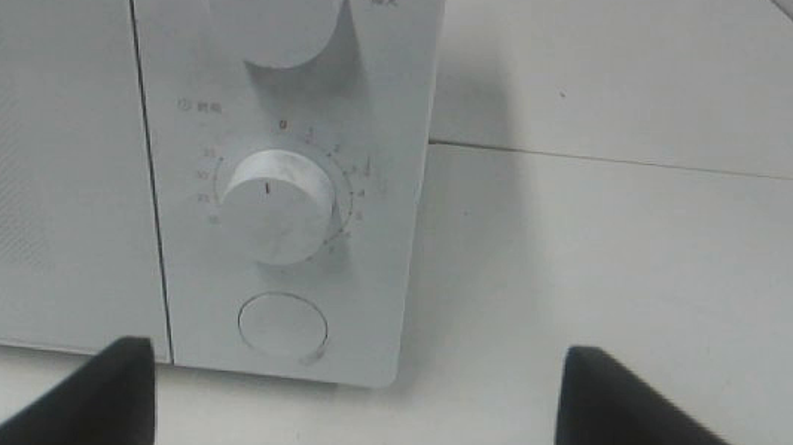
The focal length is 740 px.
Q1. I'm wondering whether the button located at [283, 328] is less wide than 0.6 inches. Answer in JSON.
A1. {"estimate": false}

